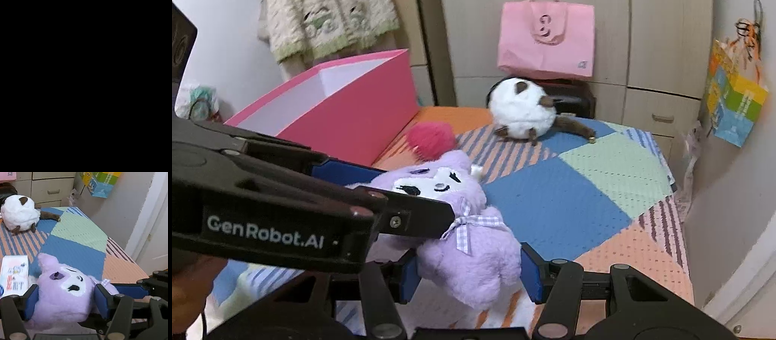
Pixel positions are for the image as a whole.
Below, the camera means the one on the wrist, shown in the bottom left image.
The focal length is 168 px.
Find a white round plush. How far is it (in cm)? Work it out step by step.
Position in the image: (20, 214)
Opposite edges: (17, 233), (35, 203)
Size in the image = √((35 − 17)² + (233 − 203)²) = 35 px
Real size ≈ 7.0 cm
Distance = focal length × real size ÷ size in the image = 168 × 7.0 ÷ 35 = 33.6 cm
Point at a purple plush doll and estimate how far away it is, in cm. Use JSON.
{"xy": [64, 290], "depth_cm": 13.8}
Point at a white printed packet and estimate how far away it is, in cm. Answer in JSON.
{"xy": [15, 277], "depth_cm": 23.2}
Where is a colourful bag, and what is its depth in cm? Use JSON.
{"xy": [101, 176], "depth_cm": 78.2}
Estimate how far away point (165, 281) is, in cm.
17.0
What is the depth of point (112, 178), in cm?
79.5
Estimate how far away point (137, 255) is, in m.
0.971
